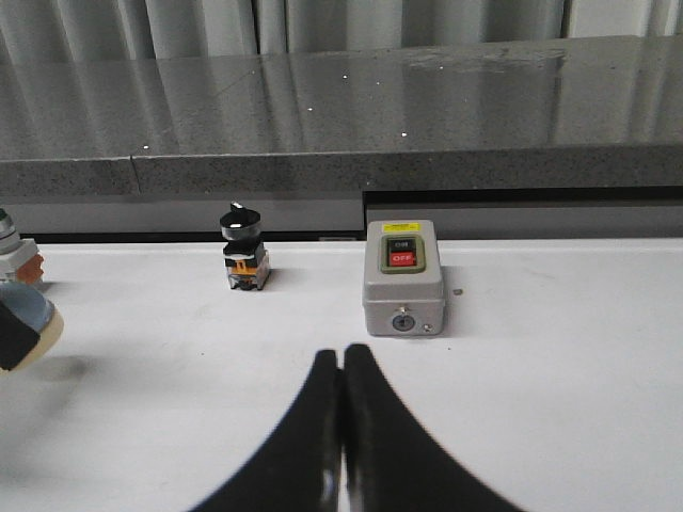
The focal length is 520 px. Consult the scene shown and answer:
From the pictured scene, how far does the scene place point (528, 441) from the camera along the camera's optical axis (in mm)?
303

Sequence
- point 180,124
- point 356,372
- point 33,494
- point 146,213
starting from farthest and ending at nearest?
1. point 180,124
2. point 146,213
3. point 33,494
4. point 356,372

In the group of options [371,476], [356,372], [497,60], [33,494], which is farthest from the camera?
[497,60]

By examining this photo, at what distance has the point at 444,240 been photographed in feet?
1.71

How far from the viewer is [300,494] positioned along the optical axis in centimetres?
6.3

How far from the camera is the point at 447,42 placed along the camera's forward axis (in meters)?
1.08

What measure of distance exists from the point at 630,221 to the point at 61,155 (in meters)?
0.55

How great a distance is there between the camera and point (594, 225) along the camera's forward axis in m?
0.50

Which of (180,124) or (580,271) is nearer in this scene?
(580,271)

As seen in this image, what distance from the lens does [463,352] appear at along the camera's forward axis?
14.66 inches

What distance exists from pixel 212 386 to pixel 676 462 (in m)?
0.28

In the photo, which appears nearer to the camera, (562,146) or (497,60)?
(562,146)

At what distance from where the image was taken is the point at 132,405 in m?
0.35

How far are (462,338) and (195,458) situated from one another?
199 mm

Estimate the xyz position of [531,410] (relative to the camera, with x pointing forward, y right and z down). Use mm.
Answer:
(323, 118, 102)

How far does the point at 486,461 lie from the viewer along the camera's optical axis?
294 mm

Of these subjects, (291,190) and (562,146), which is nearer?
(562,146)

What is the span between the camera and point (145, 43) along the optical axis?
1.09m

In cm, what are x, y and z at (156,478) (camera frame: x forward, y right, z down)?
(29.9, -10.3, 13.3)

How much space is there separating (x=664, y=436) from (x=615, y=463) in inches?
1.50

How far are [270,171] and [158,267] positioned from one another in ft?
0.47

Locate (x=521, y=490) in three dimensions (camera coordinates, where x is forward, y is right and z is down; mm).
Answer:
(277, 96, 129)

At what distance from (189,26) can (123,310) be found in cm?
81.2
